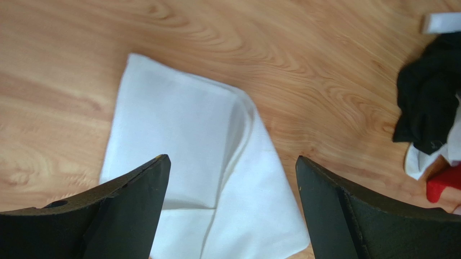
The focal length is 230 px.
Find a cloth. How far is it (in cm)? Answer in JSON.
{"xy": [429, 77], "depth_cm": 38.6}
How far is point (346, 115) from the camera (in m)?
0.38
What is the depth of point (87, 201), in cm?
7.6
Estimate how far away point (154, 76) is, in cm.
25.0
